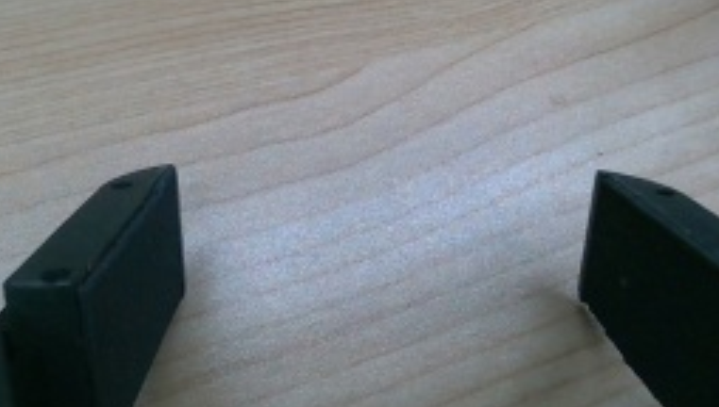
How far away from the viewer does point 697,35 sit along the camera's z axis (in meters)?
0.147

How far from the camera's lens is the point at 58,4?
0.134 metres

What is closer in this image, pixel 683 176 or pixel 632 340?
pixel 632 340

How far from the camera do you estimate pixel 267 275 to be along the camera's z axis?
0.112 meters

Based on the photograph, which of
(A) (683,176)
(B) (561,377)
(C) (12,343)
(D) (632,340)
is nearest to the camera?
(C) (12,343)

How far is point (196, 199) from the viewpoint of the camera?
4.61 inches

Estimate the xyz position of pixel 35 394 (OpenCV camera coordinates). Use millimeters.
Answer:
(-34, 20, 64)

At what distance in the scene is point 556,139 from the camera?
0.131m

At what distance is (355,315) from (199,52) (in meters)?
0.067

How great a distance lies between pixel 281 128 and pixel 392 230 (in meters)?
0.031

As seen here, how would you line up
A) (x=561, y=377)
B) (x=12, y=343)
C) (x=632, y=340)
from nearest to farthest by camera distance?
(x=12, y=343), (x=632, y=340), (x=561, y=377)

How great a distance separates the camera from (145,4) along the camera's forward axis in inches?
5.37

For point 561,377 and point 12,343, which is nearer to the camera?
point 12,343

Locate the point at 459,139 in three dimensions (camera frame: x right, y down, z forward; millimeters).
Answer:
(21, -13, 128)

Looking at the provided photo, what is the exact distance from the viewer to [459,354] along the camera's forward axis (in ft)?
0.357

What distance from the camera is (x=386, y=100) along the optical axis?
0.430 feet

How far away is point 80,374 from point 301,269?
0.053 metres

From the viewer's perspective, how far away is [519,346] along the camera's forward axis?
11.1 centimetres

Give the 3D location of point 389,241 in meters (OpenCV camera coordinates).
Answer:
(0.005, 0.007, 0.117)

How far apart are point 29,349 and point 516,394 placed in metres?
0.077

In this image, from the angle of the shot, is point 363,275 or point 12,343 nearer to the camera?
point 12,343
